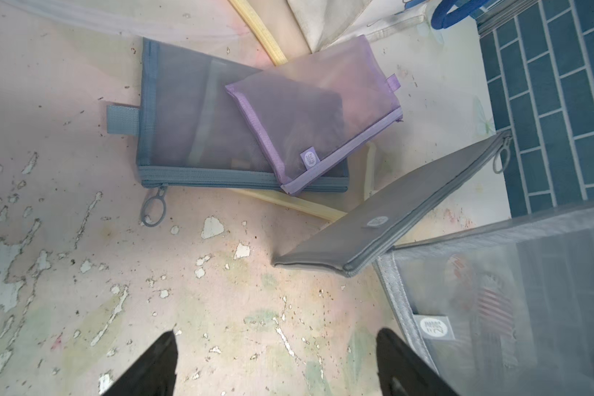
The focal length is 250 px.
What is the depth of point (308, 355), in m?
0.250
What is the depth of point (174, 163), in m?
0.217
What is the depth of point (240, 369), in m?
0.218
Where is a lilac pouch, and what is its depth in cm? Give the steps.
Location: (315, 105)
Endpoints: (297, 58), (350, 153)
Span in pixels = √((350 − 297)² + (153 − 58)²) = 109 px
Actual span ≈ 12.4 cm
Distance = focal length × actual span / span in pixels = 250 × 12.4 / 109 = 28.4 cm
